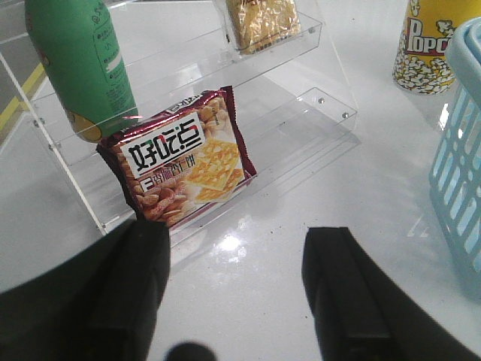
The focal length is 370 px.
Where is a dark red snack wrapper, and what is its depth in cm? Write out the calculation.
Position in the image: (179, 163)
Edge pixels: (123, 191), (240, 133)
Span in the image = √((240 - 123)² + (191 - 133)²) = 131 px
Real span ≈ 13.4 cm
Distance from the camera = focal length · real span / span in the image = 370 · 13.4 / 131 = 37.8 cm
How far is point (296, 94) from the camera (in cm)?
57.7
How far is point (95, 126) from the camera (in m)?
0.34
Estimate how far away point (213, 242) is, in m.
0.40
